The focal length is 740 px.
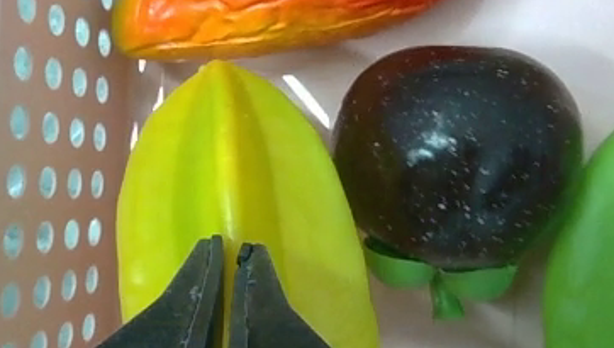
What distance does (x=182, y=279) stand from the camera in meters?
0.118

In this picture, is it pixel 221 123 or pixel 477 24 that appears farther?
pixel 477 24

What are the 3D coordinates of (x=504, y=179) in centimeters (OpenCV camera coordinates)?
(4.7, 0.1, 17.9)

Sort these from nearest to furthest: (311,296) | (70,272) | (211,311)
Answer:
(211,311), (311,296), (70,272)

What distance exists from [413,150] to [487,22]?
3.01 inches

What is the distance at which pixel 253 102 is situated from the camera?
173 mm

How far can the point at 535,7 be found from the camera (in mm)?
236

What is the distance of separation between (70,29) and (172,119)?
0.167 feet

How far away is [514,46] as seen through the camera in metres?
0.237

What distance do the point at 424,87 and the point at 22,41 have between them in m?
0.101

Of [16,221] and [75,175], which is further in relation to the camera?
[75,175]

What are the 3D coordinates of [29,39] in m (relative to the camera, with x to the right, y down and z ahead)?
(-0.071, -0.034, 0.182)

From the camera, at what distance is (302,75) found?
0.795 ft

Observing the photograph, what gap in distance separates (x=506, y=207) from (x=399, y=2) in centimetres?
6.4

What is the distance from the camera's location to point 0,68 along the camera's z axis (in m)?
0.171

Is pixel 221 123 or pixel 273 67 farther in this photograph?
pixel 273 67

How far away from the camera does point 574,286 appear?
19.7cm

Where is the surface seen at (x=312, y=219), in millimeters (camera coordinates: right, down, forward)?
(1, 10, 166)

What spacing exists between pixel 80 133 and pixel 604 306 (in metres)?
0.150

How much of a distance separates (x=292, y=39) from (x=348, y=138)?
3.6 cm

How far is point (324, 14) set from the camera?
0.202m

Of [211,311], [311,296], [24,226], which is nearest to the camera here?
[211,311]

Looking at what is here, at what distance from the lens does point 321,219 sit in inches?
6.57
